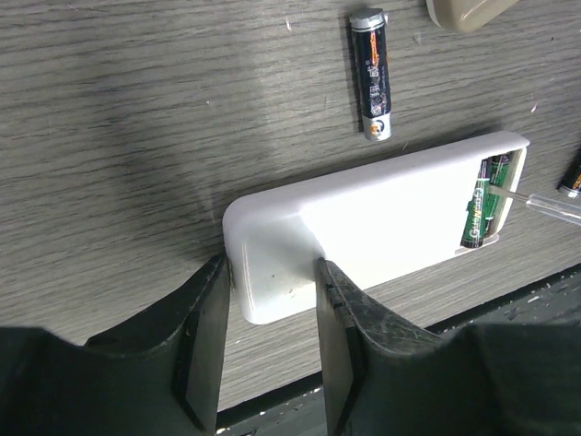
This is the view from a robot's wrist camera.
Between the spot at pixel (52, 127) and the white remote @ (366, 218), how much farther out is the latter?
1.7 inches
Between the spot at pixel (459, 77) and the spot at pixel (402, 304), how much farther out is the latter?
2.5 inches
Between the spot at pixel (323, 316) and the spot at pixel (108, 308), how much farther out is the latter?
1.1 inches
